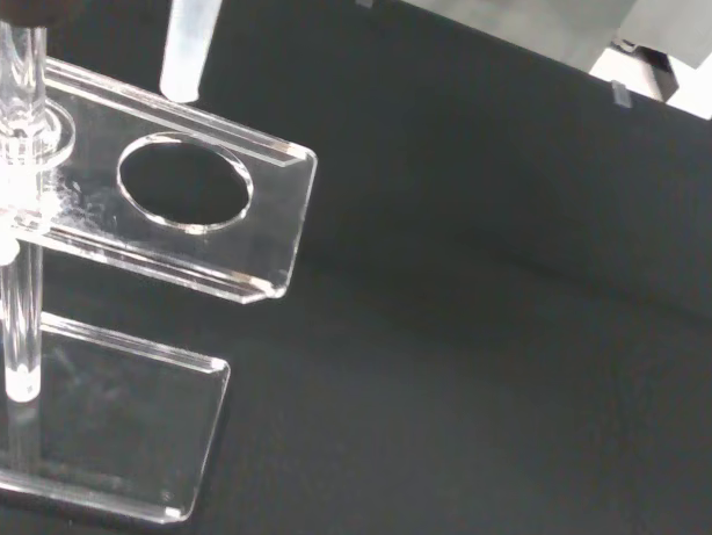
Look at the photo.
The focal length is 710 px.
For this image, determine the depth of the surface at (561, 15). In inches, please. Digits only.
46.3
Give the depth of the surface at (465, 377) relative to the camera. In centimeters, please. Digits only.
48.1
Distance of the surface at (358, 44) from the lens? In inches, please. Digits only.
27.2
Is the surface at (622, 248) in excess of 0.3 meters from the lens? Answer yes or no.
Yes
